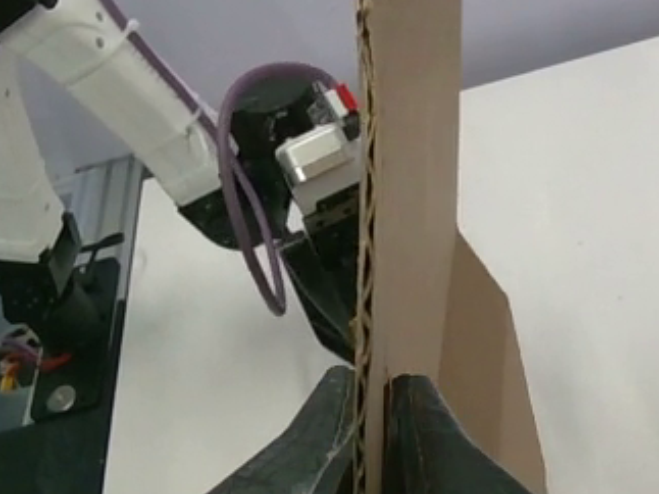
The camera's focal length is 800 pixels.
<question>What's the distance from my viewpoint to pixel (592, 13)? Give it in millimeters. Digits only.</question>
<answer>943</answer>
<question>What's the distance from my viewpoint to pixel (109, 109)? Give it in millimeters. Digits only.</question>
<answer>574</answer>
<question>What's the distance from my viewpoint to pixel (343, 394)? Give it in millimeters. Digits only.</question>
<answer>121</answer>
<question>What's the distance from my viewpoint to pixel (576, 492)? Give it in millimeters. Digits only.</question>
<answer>563</answer>
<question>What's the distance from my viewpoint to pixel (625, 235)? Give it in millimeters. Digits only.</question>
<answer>717</answer>
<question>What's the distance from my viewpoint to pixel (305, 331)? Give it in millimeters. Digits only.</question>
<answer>750</answer>
